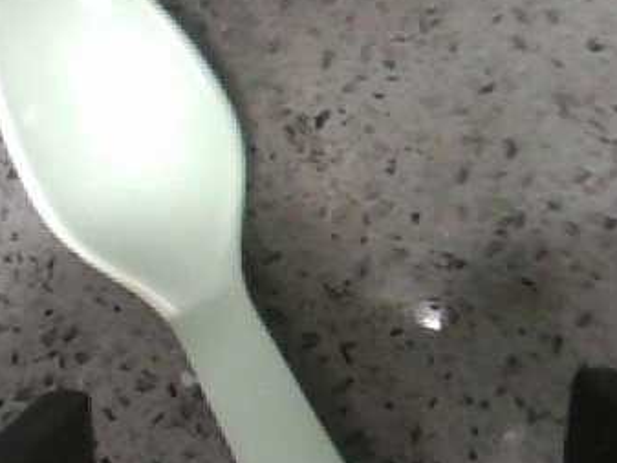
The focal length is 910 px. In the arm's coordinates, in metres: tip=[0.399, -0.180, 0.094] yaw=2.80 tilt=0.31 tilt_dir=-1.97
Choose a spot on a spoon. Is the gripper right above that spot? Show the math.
Spoon: pixel (149, 240)
Spot straight below the gripper: (322, 388)
Error right in the image ≈ -0.028 m
Error up in the image ≈ 0.024 m
Image right, in the arm's axes = (cos(yaw), sin(yaw)) = (cos(2.80), sin(2.80)) = (-0.942, 0.335)
Image up, in the arm's axes = (-sin(yaw), cos(yaw)) = (-0.335, -0.942)
Move = error right × image right + error up × image up = -0.028 × (-0.942, 0.335) + 0.024 × (-0.335, -0.942) = (0.018, -0.032) m
Goal = tip + move = (0.399, -0.180) + (0.018, -0.032) = (0.417, -0.212) m
Length of the move = √(0.018² + (-0.032)²) = 0.037 m
Lined up (within 0.02 m)? 0.037 ≥ 0.02, so no
